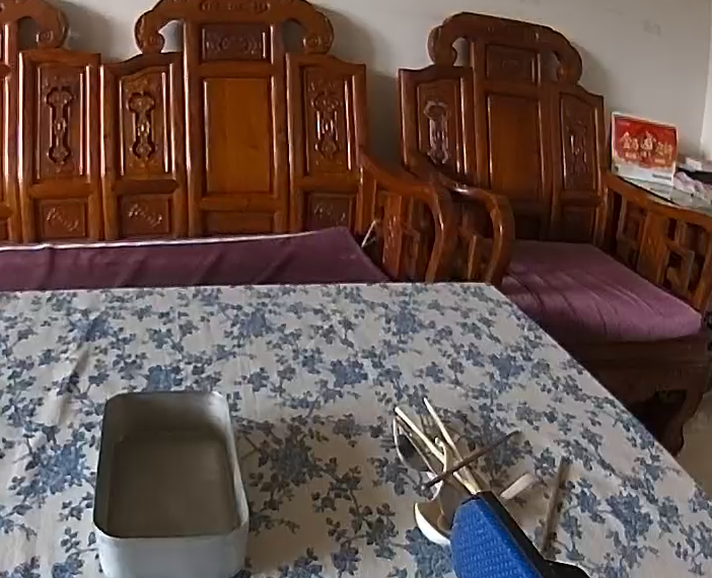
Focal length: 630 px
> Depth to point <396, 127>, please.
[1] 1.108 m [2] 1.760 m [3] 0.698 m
2
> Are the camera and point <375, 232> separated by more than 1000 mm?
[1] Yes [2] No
1
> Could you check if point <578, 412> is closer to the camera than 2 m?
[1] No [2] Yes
2
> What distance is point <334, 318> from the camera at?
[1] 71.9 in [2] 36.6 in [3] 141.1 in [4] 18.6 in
2
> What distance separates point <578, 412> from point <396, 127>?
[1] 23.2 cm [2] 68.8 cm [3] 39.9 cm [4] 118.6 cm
4
